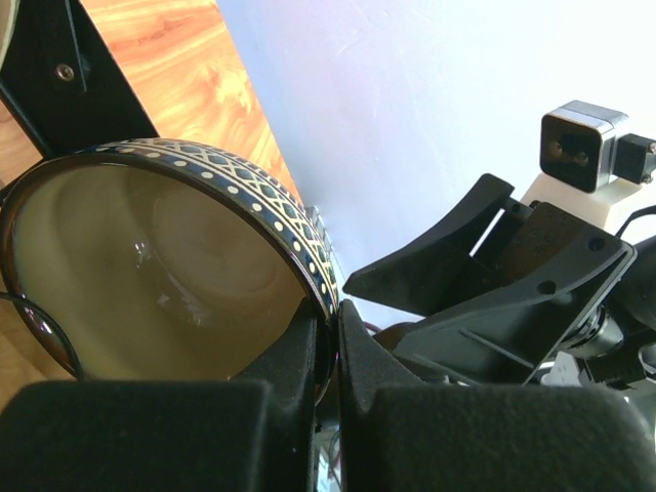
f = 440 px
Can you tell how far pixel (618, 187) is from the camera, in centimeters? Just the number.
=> 24.8
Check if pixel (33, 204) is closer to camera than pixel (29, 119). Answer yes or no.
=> Yes
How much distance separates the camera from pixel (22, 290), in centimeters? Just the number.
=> 14.5
